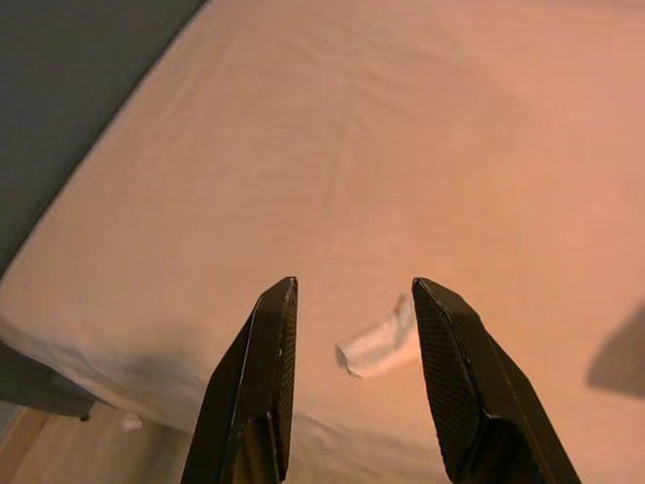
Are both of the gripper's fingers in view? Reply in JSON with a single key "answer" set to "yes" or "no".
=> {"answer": "yes"}
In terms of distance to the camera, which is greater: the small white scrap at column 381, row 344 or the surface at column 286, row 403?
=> small white scrap at column 381, row 344
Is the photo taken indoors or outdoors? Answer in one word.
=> Indoors
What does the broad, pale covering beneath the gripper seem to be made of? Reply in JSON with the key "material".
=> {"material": "fabric"}
